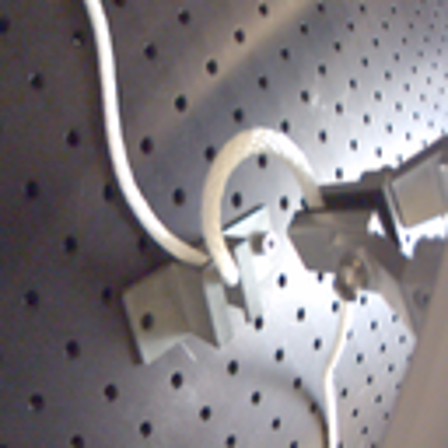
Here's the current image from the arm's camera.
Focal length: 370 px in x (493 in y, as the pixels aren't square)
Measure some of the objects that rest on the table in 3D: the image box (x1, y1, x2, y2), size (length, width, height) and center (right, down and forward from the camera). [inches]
1. gray metal bracket: [122, 206, 280, 364]; [3.6, 1.6, 1.2]; [0.0, 1.0, 7.1] in

